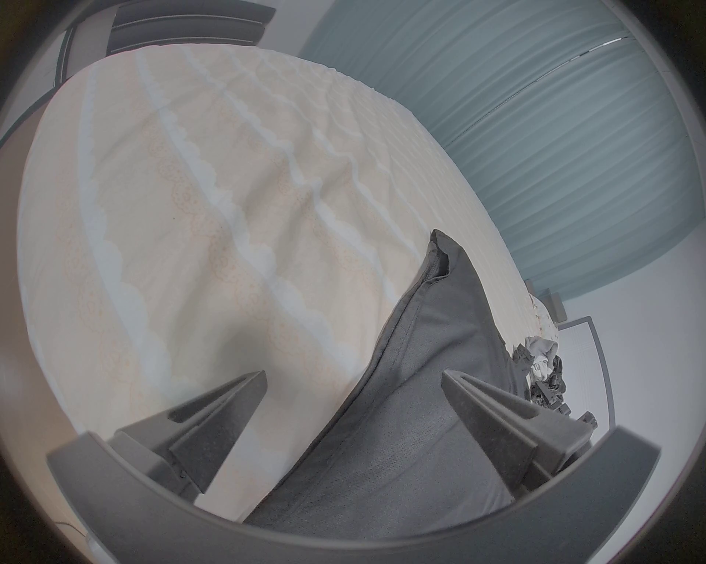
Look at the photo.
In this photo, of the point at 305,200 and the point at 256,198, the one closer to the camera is the point at 256,198.
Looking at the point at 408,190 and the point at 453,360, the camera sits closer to the point at 453,360.
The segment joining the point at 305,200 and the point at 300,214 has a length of 1.7cm.
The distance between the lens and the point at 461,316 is 23.1cm.
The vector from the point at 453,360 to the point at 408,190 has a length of 25.7cm.
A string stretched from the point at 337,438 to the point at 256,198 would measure 16.4cm.
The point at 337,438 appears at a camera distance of 9.4cm.
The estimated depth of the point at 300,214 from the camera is 13.8cm.
